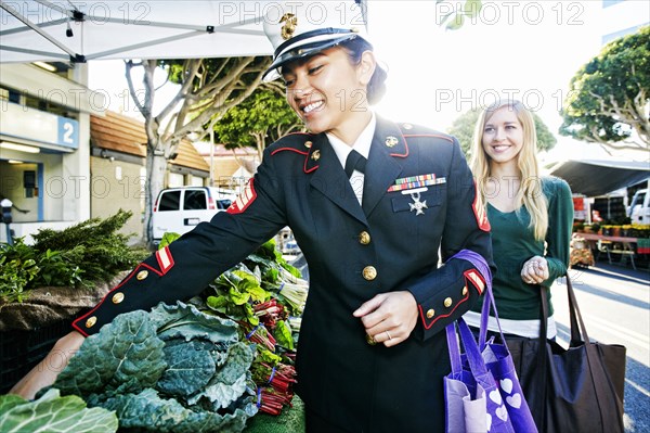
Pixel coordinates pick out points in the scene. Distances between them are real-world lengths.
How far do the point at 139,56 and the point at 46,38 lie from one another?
1095 mm

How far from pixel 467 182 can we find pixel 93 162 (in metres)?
15.6

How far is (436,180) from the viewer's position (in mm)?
1319

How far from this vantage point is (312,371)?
137cm

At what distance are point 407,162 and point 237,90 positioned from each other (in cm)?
1528

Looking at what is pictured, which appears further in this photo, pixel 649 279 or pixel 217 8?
pixel 649 279

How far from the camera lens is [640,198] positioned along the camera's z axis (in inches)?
682

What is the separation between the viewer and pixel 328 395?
130 centimetres

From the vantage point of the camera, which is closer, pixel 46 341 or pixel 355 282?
pixel 355 282

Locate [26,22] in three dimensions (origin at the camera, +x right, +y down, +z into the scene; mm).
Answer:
(-3243, -2107, 4633)

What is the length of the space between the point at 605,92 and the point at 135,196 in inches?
750

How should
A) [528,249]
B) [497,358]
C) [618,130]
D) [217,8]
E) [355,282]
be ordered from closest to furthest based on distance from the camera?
1. [355,282]
2. [497,358]
3. [528,249]
4. [217,8]
5. [618,130]

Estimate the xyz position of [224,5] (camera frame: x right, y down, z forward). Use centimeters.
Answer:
(-118, -247, 502)

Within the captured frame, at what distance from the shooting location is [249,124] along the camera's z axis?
61.6 ft

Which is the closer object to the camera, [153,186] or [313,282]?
[313,282]

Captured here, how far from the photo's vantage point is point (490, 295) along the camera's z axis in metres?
1.36

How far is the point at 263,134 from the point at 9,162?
459 inches

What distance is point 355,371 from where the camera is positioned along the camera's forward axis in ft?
4.16

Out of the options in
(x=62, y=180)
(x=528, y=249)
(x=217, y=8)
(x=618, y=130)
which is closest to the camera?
(x=528, y=249)

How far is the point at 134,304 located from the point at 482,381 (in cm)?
102

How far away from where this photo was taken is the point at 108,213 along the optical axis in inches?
608

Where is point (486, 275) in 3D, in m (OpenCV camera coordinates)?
(0.49, 0.18, 1.30)

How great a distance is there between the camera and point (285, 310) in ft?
8.21
